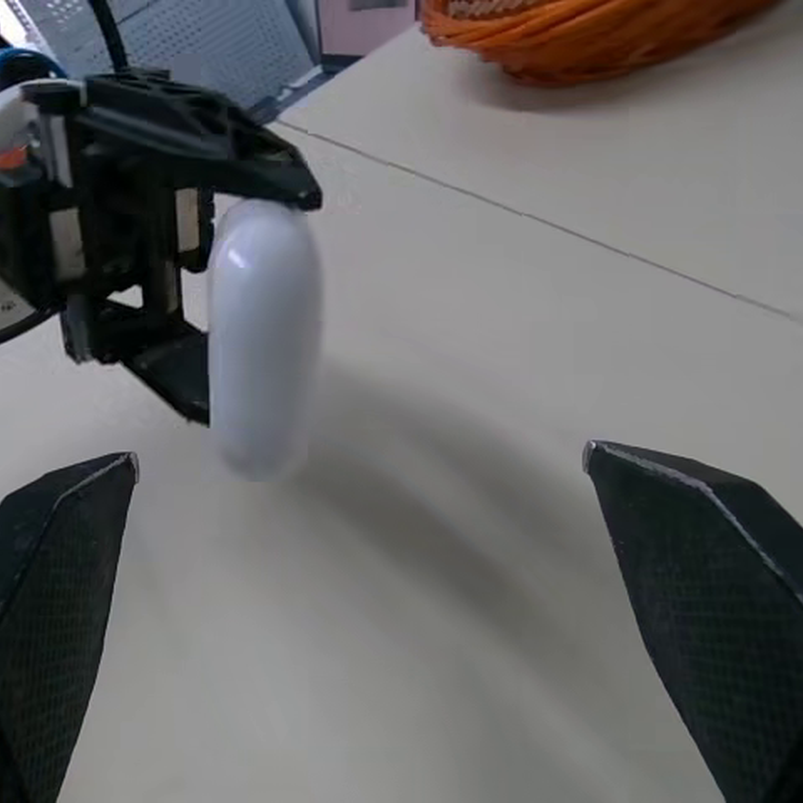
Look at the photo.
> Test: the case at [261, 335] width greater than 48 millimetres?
No
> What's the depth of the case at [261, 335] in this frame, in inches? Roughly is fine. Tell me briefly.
The depth of the case at [261, 335] is 5 inches.
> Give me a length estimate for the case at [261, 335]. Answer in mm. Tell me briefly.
The object referred to as the case at [261, 335] is roughly 54 millimetres long.
